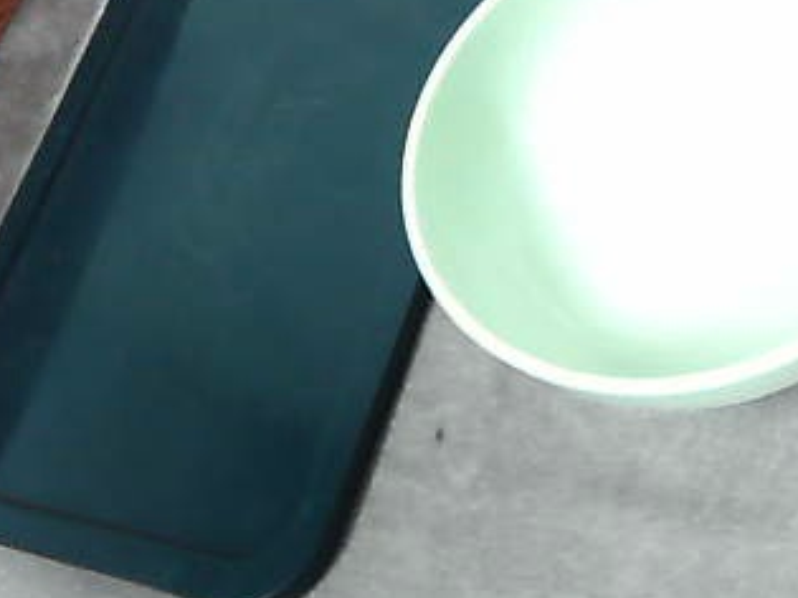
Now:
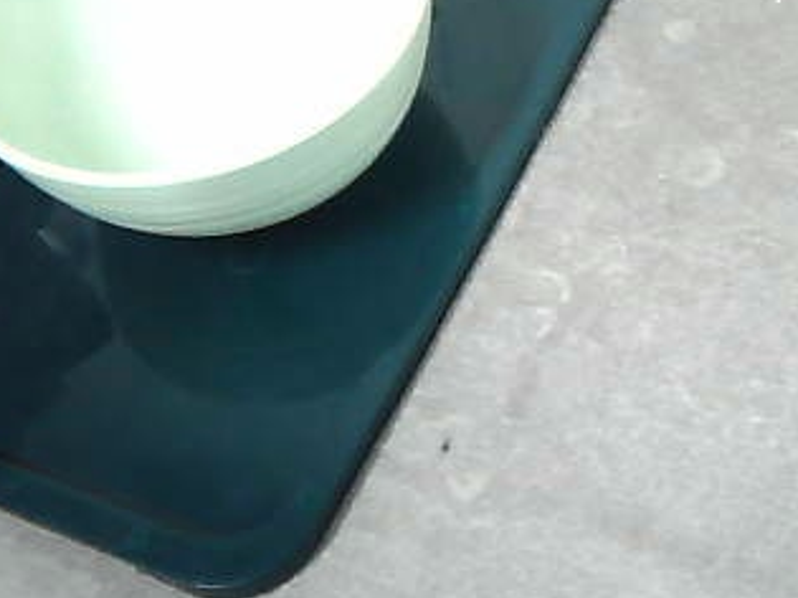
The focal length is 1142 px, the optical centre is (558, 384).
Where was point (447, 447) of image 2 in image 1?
[441, 435]
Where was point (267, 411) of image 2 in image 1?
[274, 431]
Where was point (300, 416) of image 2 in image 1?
[303, 431]
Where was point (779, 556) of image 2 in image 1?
[765, 490]
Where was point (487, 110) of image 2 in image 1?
hidden
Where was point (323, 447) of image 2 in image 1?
[324, 457]
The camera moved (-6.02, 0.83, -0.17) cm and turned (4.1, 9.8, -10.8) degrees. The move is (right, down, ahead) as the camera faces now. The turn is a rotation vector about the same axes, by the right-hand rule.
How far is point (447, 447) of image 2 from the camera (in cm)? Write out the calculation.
Same point in image 1: (441, 435)
Lens distortion: small
Without the rotation = (441, 435) rotated by (-4.1, -9.8, 10.8) degrees = (222, 477)
Disparity in x = 222 − 447 = -225 px
Pixels from centre = 222 − 558 = -336 px
Depth = (focal length × move right − pixels from centre × move ahead) / disparity = (1142 × (-6.02) − (-336) × (-0.17)) / (-225) = (-6874.84 − 57.12) / (-225) = -6931.96 / (-225) = 30.8 cm
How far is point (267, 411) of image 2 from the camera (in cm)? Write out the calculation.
Same point in image 1: (274, 431)
Lens distortion: small
Without the rotation = (274, 431) rotated by (-4.1, -9.8, 10.8) degrees = (42, 441)
Disparity in x = 42 − 267 = -225 px
Pixels from centre = 42 − 558 = -516 px
Depth = (focal length × move right − pixels from centre × move ahead) / disparity = (1142 × (-6.02) − (-516) × (-0.17)) / (-225) = (-6874.84 − 87.72) / (-225) = -6962.56 / (-225) = 30.9 cm
